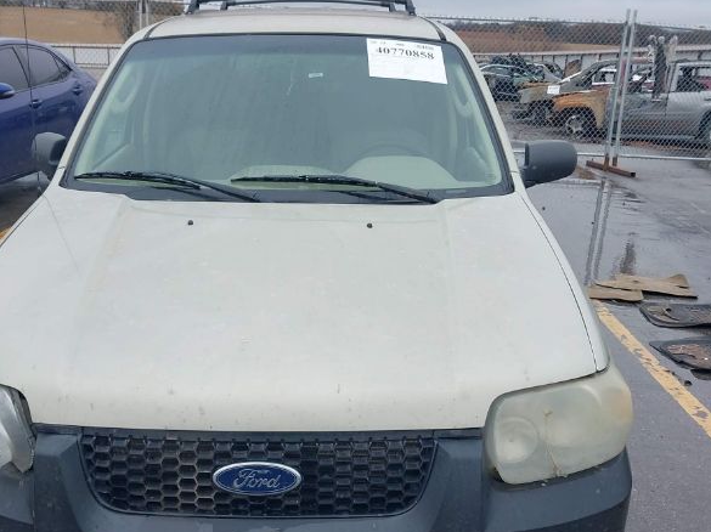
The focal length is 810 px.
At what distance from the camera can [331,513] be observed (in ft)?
6.35

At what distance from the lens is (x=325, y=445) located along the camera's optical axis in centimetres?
192

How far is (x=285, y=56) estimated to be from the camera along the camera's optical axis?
3.42 meters

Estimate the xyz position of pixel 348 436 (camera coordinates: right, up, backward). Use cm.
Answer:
(-2, -41, -192)

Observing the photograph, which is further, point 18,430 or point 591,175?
point 591,175

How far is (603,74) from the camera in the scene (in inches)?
729

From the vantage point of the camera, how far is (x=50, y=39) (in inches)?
735

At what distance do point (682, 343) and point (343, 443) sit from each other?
13.4 feet

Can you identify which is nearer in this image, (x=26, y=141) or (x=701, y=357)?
(x=701, y=357)

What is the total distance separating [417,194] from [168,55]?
1353 mm

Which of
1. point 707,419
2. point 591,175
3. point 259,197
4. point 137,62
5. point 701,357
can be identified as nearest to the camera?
point 259,197

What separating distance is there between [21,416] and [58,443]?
0.14 m

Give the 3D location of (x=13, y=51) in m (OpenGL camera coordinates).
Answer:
(-3.67, 2.30, -8.64)

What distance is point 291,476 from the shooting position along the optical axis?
1.90m

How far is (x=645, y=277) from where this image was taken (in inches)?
272

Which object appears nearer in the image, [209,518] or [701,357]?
[209,518]

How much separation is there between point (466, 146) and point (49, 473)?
206 cm

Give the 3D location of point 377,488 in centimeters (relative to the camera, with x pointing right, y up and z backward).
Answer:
(5, -54, -194)

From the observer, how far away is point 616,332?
5604mm

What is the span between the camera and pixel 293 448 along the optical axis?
6.26 feet

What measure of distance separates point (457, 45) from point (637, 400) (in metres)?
2.22

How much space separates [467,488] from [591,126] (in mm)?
16379

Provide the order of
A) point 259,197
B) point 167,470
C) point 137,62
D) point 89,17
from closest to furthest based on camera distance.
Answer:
point 167,470, point 259,197, point 137,62, point 89,17
